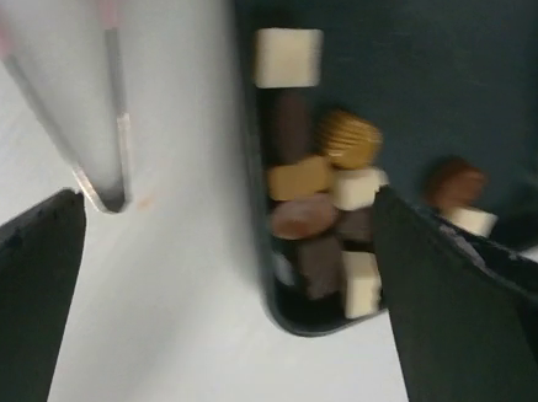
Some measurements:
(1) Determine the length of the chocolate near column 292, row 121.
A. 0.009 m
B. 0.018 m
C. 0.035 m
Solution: C
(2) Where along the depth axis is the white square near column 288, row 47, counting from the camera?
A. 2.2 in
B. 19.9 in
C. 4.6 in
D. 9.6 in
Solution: D
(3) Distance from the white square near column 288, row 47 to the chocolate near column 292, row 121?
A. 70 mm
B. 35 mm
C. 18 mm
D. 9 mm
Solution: B
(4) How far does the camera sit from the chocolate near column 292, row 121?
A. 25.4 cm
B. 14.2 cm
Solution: A
